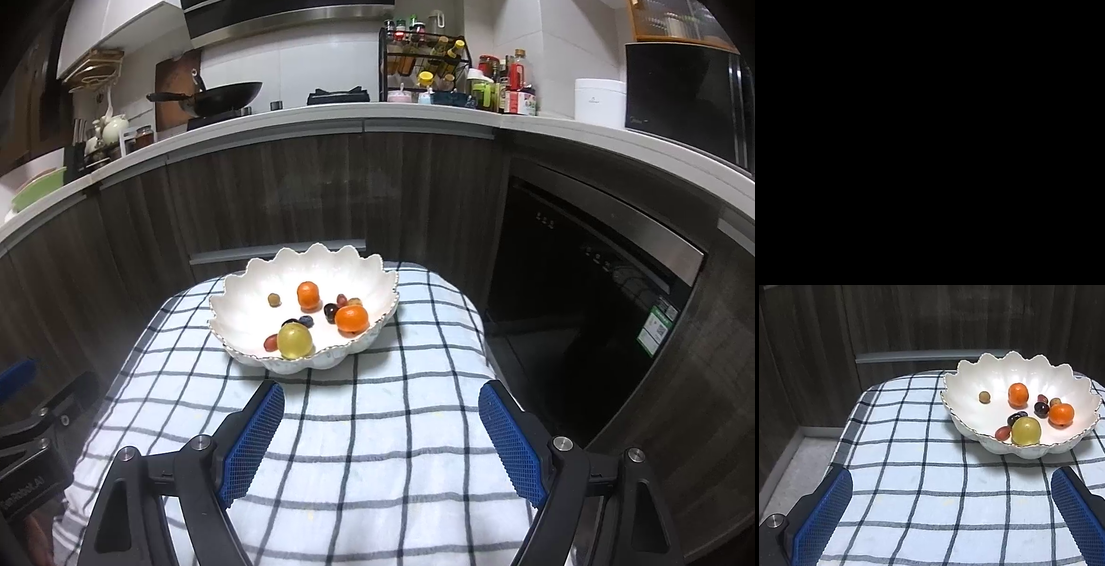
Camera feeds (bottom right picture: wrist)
### Distance to the white scalloped bowl near (1073, 381) exceeds distance to the checked cloth near (955, 513) by how much, in meters?
0.123

### Distance to the surface at (805, 357) exceeds distance to the surface at (938, 450) by how much, in meters?
0.464

### Distance to the surface at (1065, 401) exceeds distance to the surface at (907, 549) by how much, in meters?
0.171

### Distance to the surface at (1066, 434) exceeds distance to the surface at (888, 521) by how much, in meters?
0.080

### Can you tell how far the surface at (805, 545) is from the camera, in meters?
0.070

